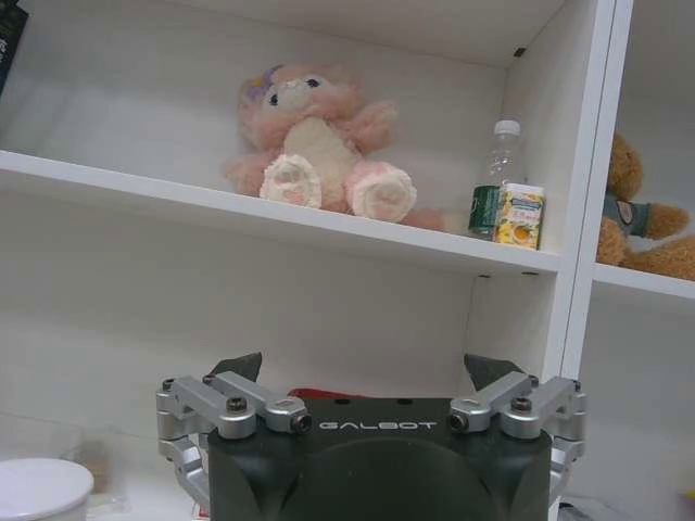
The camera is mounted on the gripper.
Estimate how far from the lens the spot at pixel column 453, row 52 is. (in cm) Number only. 66.7
the depth at the spot at pixel column 293, row 54? (in cm) Number only. 67.2
Has the spot at pixel column 236, row 345 got more than 90 cm of space between it and the camera? Write 1 for yes and 0 for no. 0
I want to know how far the spot at pixel column 236, row 345 is from the spot at pixel column 84, row 179. (in cm) Number only. 32.5
